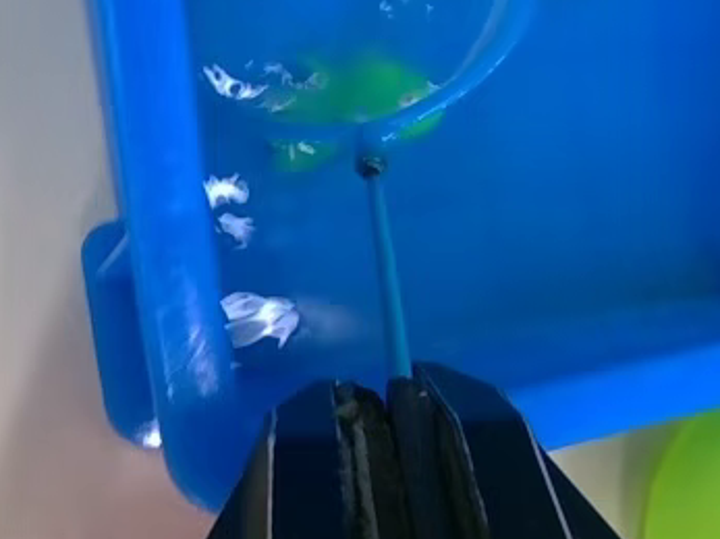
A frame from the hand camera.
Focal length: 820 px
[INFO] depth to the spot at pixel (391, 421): 3.0 inches.
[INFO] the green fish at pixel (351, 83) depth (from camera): 7.2 inches.
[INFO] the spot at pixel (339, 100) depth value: 7.2 inches.
